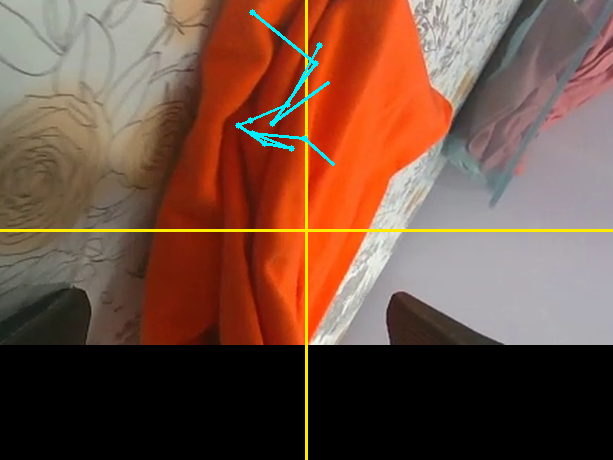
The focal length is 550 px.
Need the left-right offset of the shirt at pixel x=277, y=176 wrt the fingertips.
Right: 1.2 cm.
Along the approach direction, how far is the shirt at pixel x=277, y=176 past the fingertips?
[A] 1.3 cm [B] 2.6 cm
B
